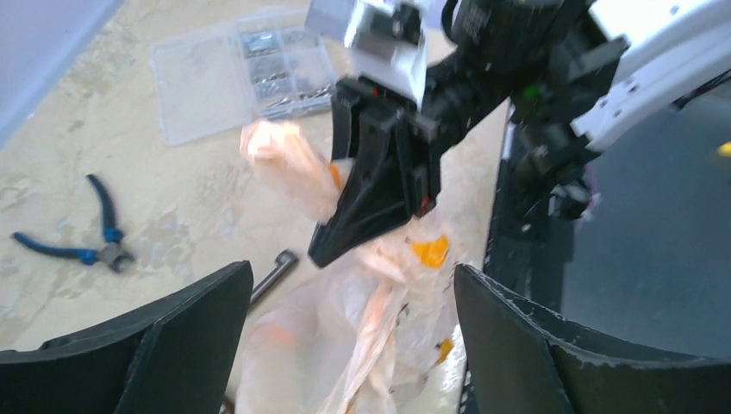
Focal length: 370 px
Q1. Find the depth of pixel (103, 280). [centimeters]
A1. 46.5 cm.

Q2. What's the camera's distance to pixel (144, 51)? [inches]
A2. 24.0 in.

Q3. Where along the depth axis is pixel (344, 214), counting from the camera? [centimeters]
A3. 25.0 cm.

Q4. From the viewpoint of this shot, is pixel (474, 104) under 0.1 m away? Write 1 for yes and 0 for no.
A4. 0

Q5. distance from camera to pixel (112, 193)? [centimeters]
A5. 51.1 cm.

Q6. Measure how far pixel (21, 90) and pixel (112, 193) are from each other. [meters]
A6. 0.240 m.

